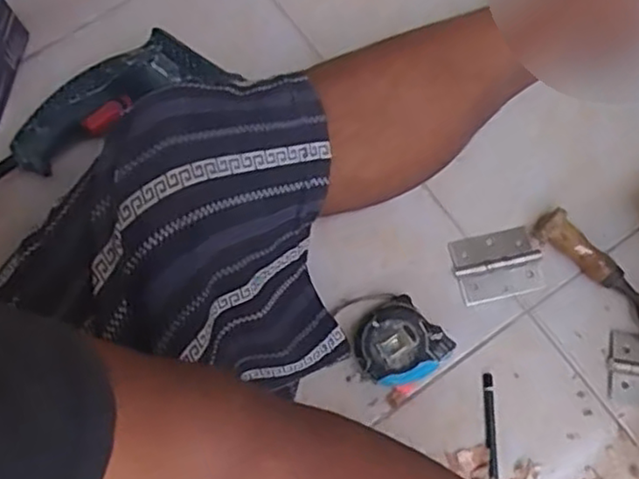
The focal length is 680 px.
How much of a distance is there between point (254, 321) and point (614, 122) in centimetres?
39.7

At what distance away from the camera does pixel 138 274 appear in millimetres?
443

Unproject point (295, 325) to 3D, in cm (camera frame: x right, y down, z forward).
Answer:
(-2.0, 6.9, 54.9)

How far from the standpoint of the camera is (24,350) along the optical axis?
25.6 centimetres

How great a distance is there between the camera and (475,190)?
649 millimetres

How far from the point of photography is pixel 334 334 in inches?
22.54

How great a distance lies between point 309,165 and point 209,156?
0.246 feet

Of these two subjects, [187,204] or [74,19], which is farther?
[74,19]

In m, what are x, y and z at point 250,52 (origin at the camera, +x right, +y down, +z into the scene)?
(-0.074, -0.200, 0.731)

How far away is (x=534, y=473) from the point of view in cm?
56.4

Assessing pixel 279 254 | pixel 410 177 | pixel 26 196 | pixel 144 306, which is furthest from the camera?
pixel 26 196

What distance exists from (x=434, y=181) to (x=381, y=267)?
0.313 feet

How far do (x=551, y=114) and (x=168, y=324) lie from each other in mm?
414

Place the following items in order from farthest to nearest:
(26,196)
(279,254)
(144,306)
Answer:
1. (26,196)
2. (279,254)
3. (144,306)

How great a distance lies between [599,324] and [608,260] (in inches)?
2.27

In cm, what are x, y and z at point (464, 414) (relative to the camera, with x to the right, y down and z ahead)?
(12.4, 15.0, 58.1)

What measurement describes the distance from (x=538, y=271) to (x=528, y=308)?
3.5cm

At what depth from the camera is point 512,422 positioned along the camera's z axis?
57.7 cm

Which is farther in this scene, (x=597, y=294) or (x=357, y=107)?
(x=597, y=294)

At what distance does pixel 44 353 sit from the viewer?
0.864 feet

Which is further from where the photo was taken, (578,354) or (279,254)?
(578,354)

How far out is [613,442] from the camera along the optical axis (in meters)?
0.568

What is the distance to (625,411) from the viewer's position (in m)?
0.573
